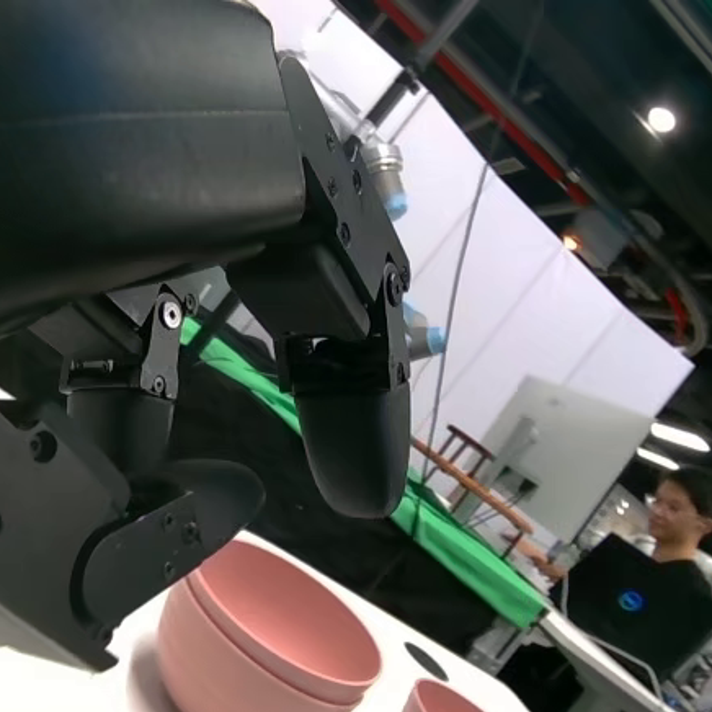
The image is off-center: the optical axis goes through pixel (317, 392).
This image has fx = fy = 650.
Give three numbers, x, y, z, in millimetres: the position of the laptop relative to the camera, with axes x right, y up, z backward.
[781, -536, -1629]
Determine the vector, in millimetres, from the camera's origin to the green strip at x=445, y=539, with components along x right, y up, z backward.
[225, -261, -1144]
